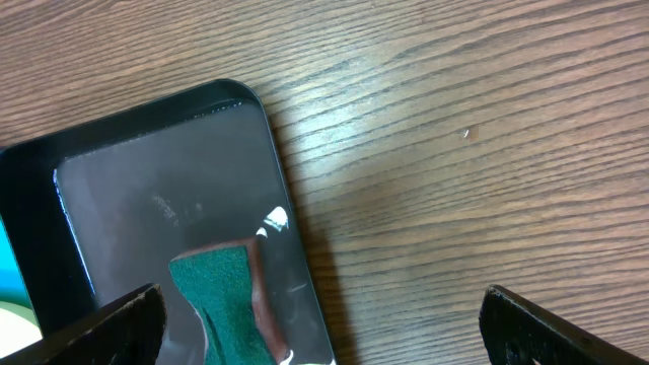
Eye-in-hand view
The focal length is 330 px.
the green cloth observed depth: 21 centimeters
